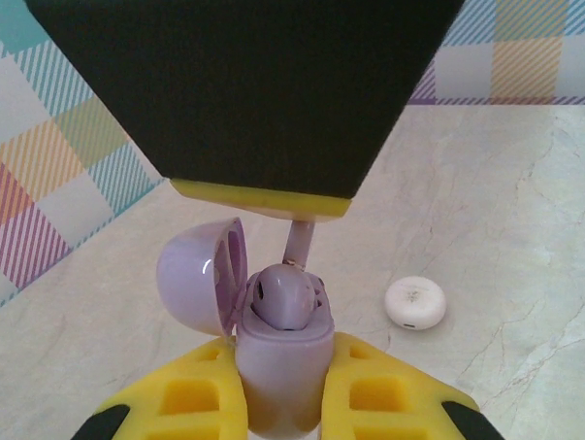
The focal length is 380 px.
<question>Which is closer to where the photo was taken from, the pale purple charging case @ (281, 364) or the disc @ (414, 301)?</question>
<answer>the pale purple charging case</answer>
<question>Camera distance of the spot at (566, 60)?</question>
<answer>55.4 centimetres</answer>
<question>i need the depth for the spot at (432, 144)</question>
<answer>54.0 centimetres</answer>
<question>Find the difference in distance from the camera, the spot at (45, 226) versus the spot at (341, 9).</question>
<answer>50.0 centimetres</answer>
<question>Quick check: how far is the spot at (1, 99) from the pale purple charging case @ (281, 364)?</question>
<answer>58.5 centimetres</answer>
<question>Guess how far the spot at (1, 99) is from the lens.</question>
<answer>47.7 centimetres</answer>
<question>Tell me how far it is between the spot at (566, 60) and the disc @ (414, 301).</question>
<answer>48.1 centimetres</answer>
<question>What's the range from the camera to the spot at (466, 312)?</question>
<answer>31.9 centimetres</answer>
